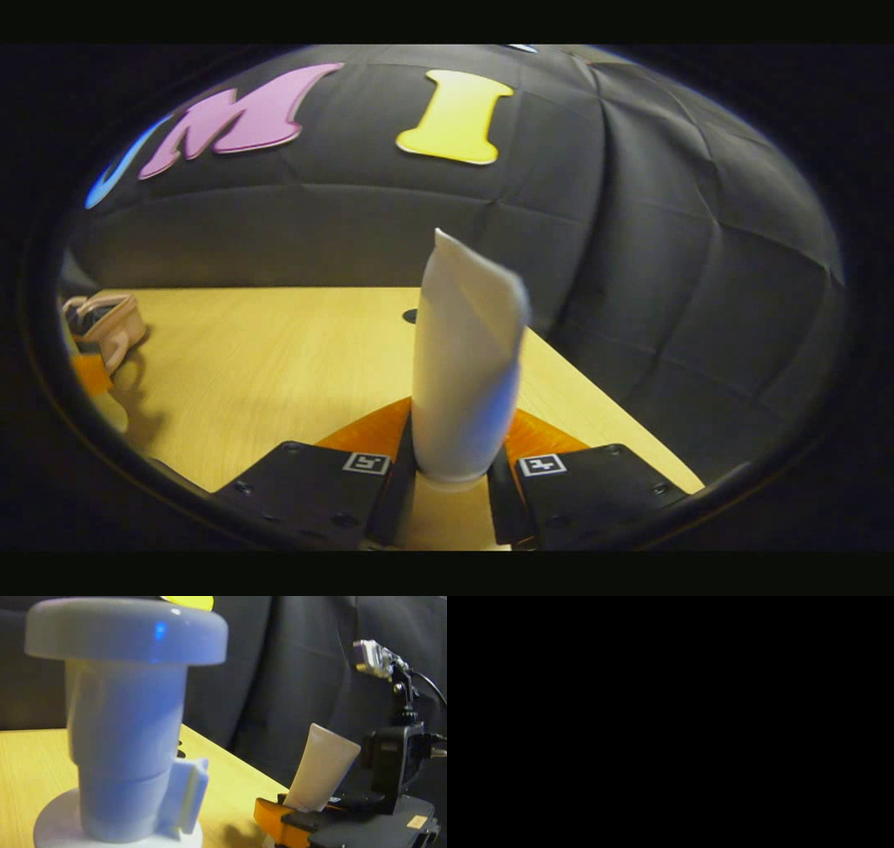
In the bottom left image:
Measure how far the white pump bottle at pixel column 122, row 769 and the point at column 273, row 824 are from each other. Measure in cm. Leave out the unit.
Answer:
26
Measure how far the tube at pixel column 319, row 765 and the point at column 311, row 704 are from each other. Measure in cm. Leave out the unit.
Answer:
54
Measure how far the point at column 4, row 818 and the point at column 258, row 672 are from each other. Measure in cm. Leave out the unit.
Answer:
75
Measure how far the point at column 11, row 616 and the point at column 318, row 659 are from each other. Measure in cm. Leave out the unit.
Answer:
75
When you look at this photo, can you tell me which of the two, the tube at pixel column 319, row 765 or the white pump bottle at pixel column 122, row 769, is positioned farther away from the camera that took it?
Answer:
tube
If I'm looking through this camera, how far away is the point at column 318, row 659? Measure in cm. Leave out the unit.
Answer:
74
